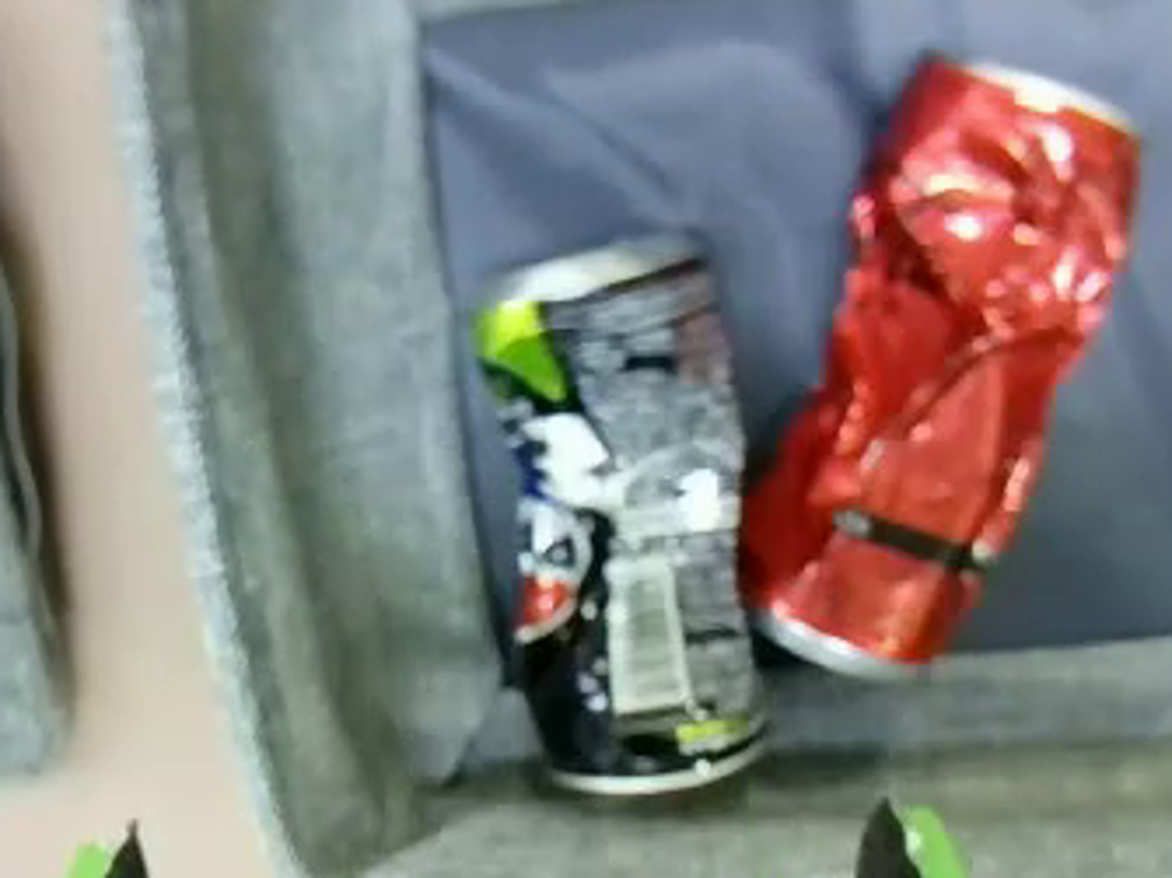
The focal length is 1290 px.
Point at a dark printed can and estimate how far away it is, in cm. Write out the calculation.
Location: (624, 515)
Edges: (593, 250), (656, 795)
Apparent size = √((656 − 593)² + (795 − 250)²) = 549 px
Real size ≈ 11.4 cm
Depth = focal length × real size / apparent size = 1290 × 11.4 / 549 = 26.8 cm
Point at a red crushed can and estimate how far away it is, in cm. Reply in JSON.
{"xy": [939, 369], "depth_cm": 24.2}
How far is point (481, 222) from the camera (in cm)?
28.5
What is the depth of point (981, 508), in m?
0.248
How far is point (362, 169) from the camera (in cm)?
28.2
